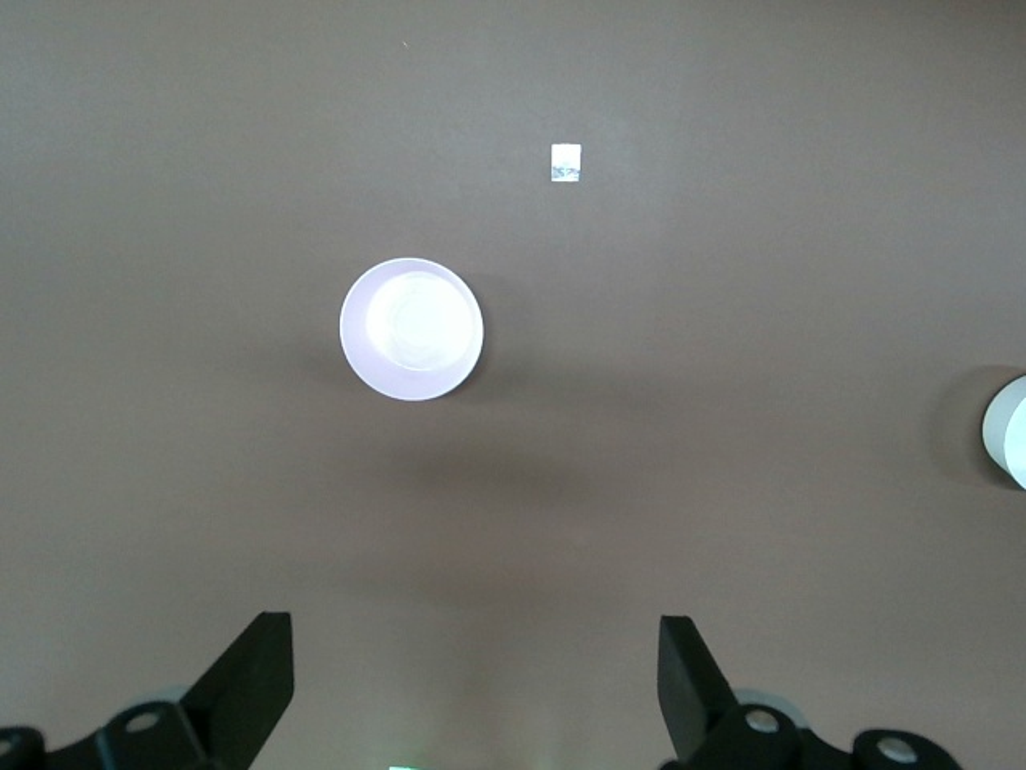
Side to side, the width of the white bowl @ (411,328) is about 124 mm.
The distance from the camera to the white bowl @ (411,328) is 556 mm.
